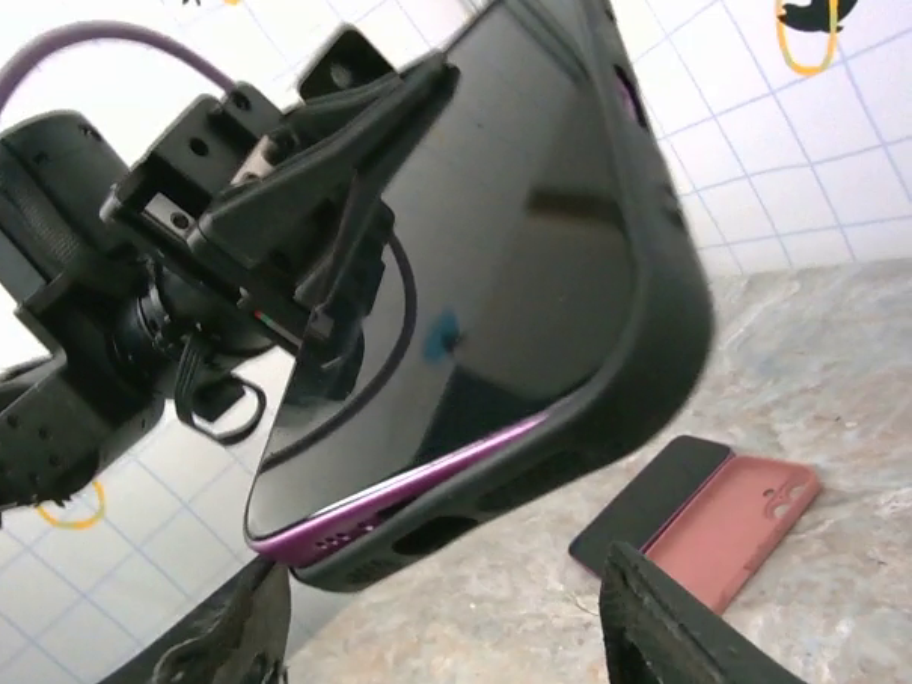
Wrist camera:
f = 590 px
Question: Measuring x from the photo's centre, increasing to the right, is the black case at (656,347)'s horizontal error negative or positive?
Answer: Positive.

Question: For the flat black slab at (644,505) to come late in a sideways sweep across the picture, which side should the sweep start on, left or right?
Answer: Left.

